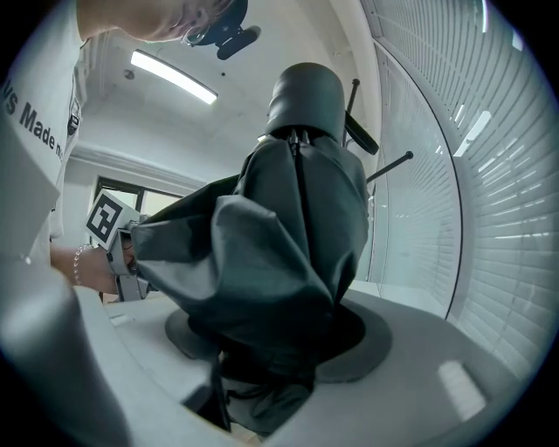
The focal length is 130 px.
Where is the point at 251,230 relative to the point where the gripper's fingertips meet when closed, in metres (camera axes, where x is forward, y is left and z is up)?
(-0.049, 0.006, 0.049)

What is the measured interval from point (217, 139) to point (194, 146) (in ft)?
1.860

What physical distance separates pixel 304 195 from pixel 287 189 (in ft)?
0.034

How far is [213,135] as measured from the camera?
8.579 feet

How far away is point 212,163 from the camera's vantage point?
2.782m

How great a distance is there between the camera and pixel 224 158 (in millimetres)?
2947

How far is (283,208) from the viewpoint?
0.209ft

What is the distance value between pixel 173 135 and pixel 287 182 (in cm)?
367.4

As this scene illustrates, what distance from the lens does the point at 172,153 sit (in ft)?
7.250

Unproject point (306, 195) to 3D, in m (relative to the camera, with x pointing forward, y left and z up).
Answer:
(0.069, -0.014, 0.014)

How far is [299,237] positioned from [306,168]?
1.50 inches

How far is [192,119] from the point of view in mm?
2085

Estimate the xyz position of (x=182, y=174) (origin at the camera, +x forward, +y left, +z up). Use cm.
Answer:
(233.6, 205.1, 102.7)

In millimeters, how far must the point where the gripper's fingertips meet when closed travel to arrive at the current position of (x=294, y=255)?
64

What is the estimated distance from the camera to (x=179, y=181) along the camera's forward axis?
2.405 meters

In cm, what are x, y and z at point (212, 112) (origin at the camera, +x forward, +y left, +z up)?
(209.3, 139.9, 230.1)

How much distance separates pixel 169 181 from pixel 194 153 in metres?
0.846

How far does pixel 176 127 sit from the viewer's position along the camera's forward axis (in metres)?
2.078

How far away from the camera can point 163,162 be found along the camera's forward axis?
6.897ft

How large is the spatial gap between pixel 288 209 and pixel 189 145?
360.4 centimetres
